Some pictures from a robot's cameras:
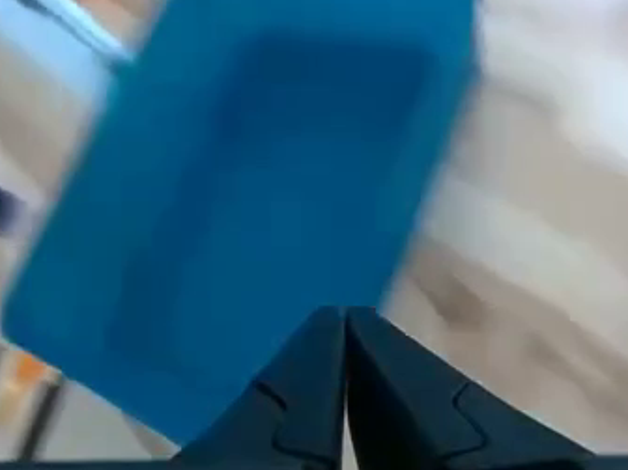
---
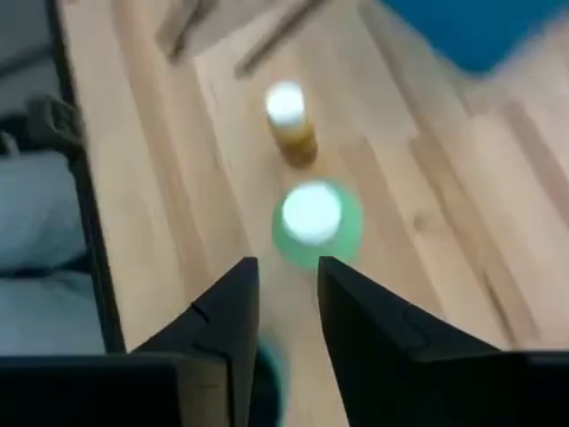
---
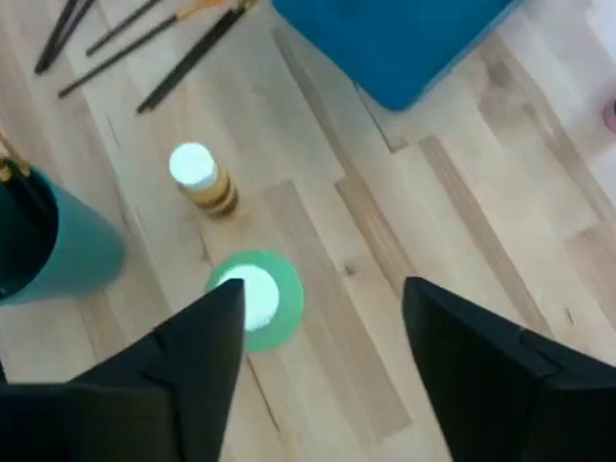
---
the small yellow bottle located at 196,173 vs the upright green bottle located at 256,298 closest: the upright green bottle
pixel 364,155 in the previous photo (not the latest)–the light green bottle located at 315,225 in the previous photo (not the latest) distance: 191 mm
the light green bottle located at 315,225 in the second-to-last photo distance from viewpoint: 181 mm
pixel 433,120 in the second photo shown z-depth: 351 mm
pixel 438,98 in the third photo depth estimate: 371 mm
